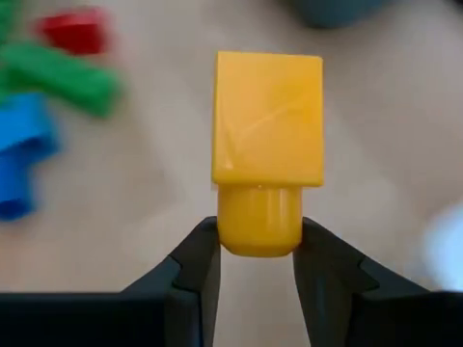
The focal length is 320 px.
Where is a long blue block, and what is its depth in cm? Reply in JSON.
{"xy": [12, 125], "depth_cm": 27.0}
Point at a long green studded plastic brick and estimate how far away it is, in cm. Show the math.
Location: (42, 67)
Endpoints: (48, 92), (63, 53)
Size in the image = sqrt((63 - 48)^2 + (92 - 53)^2) = 42 px
Real size ≈ 3.9 cm
Distance = focal length * real size / size in the image = 320 * 3.9 / 42 = 29.7 cm
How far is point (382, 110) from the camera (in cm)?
26.0
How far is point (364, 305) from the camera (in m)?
0.058
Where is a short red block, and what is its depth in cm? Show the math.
Location: (72, 30)
Endpoints: (40, 32), (104, 29)
Size in the image = sqrt((104 - 40)^2 + (32 - 29)^2) = 64 px
Real size ≈ 6.5 cm
Distance = focal length * real size / size in the image = 320 * 6.5 / 64 = 32.5 cm
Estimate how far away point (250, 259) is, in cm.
23.0
